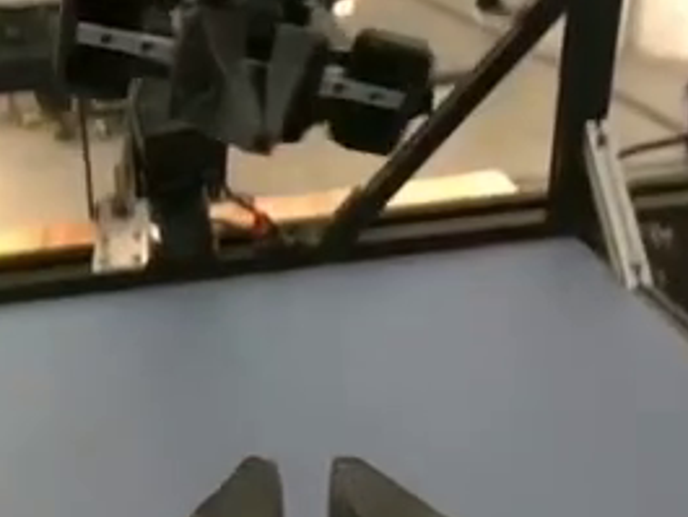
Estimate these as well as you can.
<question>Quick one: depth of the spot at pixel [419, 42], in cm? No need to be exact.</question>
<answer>45 cm</answer>
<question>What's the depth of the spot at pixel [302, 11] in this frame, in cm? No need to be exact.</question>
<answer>43 cm</answer>
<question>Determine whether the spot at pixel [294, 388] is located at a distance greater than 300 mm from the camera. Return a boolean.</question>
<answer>true</answer>
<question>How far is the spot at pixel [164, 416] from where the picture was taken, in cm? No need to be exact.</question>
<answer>58 cm</answer>
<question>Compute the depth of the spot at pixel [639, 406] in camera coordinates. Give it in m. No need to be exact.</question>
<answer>0.59 m</answer>
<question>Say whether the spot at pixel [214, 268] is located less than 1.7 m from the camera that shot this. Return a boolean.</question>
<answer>true</answer>
